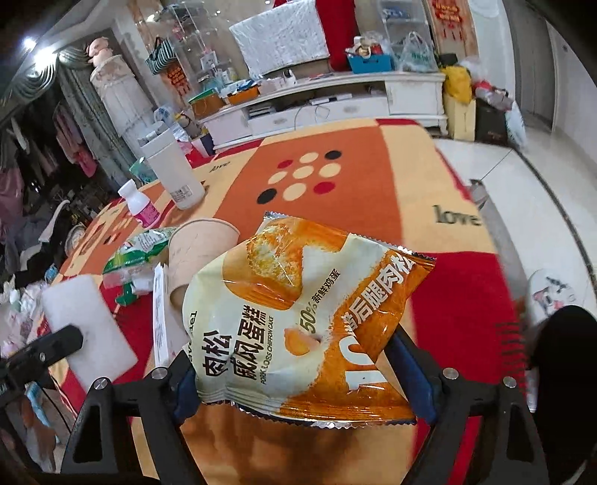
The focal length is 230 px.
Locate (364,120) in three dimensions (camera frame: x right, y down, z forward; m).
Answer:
(0.141, -0.320, 0.422)

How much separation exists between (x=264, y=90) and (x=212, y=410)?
1849 millimetres

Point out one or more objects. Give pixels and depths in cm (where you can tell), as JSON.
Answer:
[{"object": "long white cabinet", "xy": [336, 97], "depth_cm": 134.2}, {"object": "blue basket", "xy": [369, 62]}]

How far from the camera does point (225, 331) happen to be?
0.078 metres

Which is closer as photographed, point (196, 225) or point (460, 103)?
point (196, 225)

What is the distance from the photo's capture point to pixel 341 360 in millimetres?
82

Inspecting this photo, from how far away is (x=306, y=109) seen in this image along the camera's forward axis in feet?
4.592

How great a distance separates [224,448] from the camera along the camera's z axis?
0.428 ft

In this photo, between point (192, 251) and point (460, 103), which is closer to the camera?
point (192, 251)

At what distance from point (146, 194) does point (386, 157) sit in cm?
64.9

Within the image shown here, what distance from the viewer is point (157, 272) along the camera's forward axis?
21.3 cm

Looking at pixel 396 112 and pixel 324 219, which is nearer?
pixel 324 219

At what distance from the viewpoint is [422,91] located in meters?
1.049

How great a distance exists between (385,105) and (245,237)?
159.0 cm

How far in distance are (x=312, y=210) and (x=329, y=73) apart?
172.7 centimetres

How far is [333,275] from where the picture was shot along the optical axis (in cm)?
10.4

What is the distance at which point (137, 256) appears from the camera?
21.2cm

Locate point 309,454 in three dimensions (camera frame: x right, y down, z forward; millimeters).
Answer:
(6, 129, 117)
